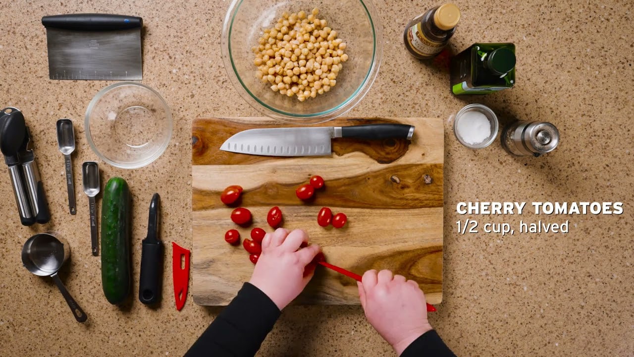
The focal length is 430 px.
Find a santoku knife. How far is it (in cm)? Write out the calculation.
Pixel: (307, 139)
Opposite edges: (220, 147), (412, 129)
Size in pixels = √((412 − 220)² + (147 − 129)²) = 193 px
Real size ≈ 29.7 cm
Depth = focal length × real size / size in pixels = 430 × 29.7 / 193 = 66.2 cm
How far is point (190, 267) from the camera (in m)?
0.704
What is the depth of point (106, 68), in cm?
68.2
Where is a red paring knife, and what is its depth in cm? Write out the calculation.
Pixel: (357, 277)
Opposite edges: (319, 262), (436, 310)
Size in pixels = √((436 − 319)² + (310 − 262)²) = 126 px
Real size ≈ 19.4 cm
Depth = focal length × real size / size in pixels = 430 × 19.4 / 126 = 66.2 cm
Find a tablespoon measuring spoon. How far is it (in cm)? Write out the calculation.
Pixel: (67, 150)
Opposite edges: (63, 119), (74, 214)
Size in pixels = √((74 − 63)² + (214 − 119)²) = 96 px
Real size ≈ 15.4 cm
Depth = focal length × real size / size in pixels = 430 × 15.4 / 96 = 69.0 cm
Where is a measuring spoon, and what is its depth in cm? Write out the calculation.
Pixel: (91, 193)
Opposite edges: (88, 161), (95, 255)
Size in pixels = √((95 − 88)² + (255 − 161)²) = 94 px
Real size ≈ 15.0 cm
Depth = focal length × real size / size in pixels = 430 × 15.0 / 94 = 68.6 cm
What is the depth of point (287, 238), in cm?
64.1
